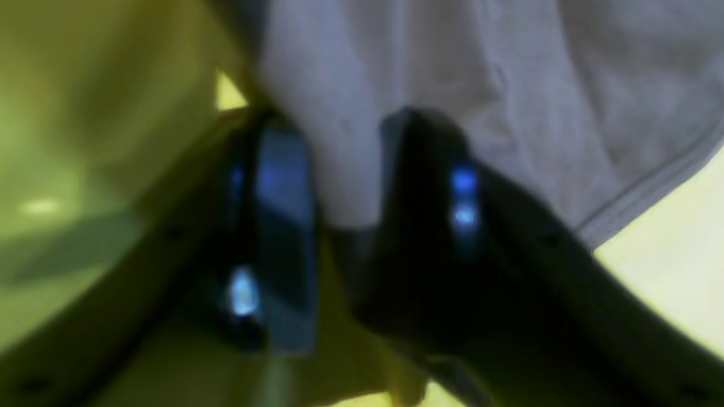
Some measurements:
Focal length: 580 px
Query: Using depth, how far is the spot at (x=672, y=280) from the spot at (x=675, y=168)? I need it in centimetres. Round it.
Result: 6cm
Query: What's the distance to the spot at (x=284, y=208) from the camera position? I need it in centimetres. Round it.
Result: 9cm
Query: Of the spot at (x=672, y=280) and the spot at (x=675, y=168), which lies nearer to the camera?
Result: the spot at (x=675, y=168)
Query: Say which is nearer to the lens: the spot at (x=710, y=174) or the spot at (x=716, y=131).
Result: the spot at (x=716, y=131)
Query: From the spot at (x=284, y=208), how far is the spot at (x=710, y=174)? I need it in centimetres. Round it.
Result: 13cm
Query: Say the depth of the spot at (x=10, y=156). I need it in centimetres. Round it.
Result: 10cm
